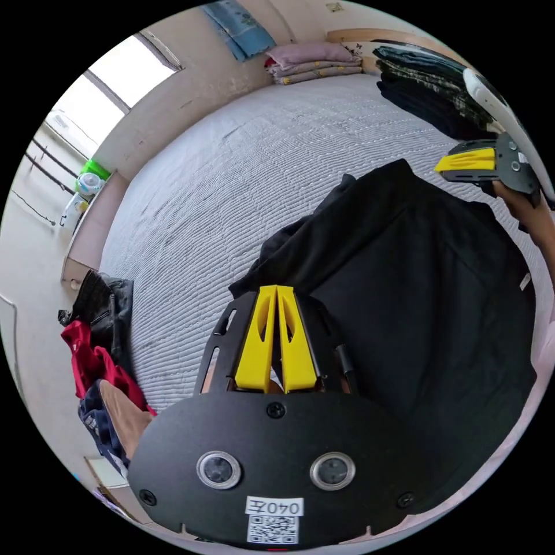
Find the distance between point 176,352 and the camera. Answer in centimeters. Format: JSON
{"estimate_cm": 24.8}
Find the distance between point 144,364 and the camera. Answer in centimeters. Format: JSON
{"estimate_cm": 27.0}
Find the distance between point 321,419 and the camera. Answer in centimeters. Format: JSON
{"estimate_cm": 4.2}
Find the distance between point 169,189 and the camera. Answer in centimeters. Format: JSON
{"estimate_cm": 50.8}
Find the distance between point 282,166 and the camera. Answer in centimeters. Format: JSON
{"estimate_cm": 30.8}
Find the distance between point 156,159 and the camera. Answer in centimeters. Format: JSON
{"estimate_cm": 96.6}
